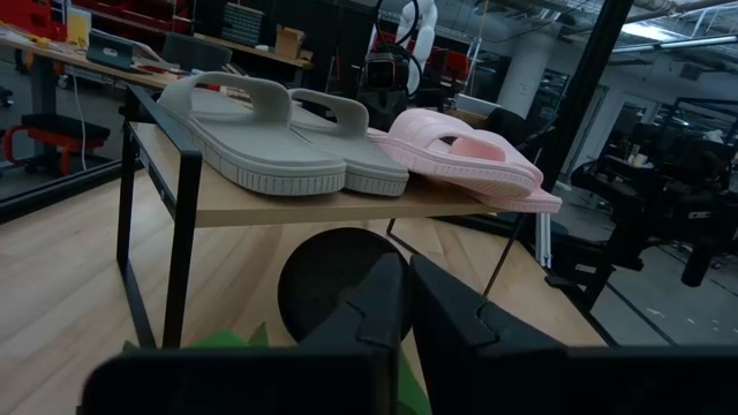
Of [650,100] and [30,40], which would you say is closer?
[30,40]

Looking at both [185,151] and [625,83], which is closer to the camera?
[185,151]

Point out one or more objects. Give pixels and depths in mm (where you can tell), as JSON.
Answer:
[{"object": "grey slides", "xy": [278, 138]}, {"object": "pink slides", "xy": [461, 156], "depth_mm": 315}, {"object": "green leaves", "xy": [232, 345]}]

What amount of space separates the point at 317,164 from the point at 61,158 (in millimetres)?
2901

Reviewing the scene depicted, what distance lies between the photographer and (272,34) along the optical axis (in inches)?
151.32

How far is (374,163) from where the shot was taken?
0.983 feet

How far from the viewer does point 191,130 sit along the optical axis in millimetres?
301

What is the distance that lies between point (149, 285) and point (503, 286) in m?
0.480

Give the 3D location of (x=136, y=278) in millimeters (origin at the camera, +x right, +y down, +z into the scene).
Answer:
(-240, 69, 379)

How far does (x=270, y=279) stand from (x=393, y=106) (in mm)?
306

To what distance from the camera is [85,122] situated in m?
2.486

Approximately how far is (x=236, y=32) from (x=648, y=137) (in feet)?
14.707

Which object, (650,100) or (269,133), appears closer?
(269,133)

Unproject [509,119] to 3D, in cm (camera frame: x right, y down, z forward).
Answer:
(83.1, -55.3, 224.8)

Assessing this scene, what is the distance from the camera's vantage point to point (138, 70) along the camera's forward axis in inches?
81.51

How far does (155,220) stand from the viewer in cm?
49.3

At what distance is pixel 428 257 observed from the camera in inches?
24.02

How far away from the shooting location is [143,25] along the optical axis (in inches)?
138.29
